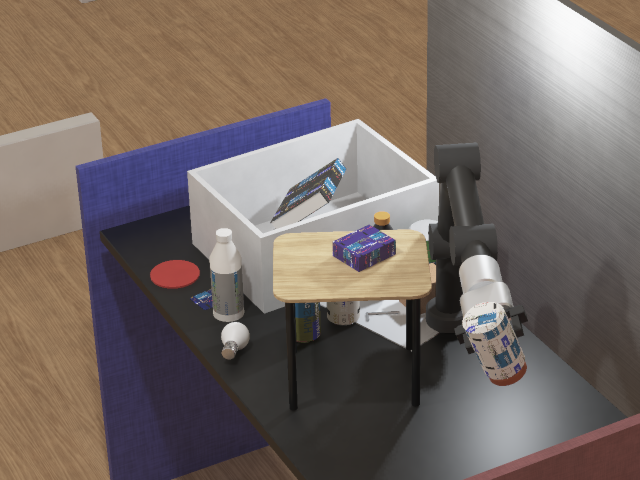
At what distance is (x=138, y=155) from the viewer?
12.280 feet

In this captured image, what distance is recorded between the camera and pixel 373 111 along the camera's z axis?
18.835ft

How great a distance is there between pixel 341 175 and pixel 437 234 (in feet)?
1.225

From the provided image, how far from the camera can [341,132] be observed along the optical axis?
12.186 feet

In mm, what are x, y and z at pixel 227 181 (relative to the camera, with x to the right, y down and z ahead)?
(-186, -118, 3618)

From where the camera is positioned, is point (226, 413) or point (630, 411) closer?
point (630, 411)

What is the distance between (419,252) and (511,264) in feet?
2.399

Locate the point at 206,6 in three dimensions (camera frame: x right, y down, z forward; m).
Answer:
(-0.408, -0.839, 6.453)

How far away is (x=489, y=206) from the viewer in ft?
12.649

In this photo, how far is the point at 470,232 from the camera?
3038mm

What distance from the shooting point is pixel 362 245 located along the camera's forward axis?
10.211 ft

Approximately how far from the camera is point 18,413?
174.79 inches

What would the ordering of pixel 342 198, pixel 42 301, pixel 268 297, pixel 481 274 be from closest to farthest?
pixel 481 274 → pixel 268 297 → pixel 342 198 → pixel 42 301

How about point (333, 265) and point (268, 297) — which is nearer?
point (333, 265)

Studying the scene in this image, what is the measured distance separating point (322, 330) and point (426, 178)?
386mm

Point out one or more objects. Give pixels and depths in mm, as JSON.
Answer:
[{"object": "jar", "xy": [495, 343], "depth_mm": 2809}, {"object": "bulb", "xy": [234, 339], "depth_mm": 3299}]

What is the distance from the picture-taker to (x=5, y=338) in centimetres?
471.6

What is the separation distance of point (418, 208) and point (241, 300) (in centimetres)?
40.1
